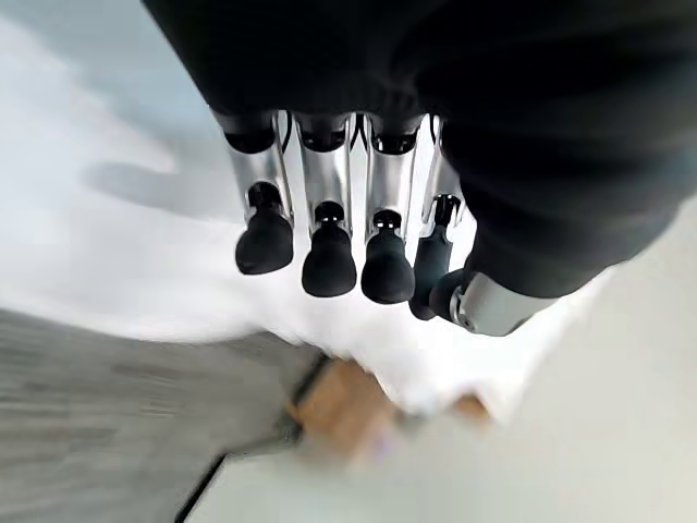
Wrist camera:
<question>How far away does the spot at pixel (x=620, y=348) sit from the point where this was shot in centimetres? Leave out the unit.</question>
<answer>111.3</answer>
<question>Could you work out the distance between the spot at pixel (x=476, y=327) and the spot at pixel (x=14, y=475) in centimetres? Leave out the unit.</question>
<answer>101.1</answer>
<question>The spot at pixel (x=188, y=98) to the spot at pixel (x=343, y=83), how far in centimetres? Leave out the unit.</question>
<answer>14.1</answer>
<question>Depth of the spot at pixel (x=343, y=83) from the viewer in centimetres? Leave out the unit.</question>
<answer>6.6</answer>
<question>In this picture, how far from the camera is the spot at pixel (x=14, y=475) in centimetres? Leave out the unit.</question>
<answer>68.4</answer>
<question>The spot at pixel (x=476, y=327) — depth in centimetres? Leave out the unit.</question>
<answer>10.8</answer>
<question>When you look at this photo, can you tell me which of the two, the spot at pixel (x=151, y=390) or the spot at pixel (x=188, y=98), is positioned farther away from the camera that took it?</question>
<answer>spot at pixel (x=151, y=390)</answer>
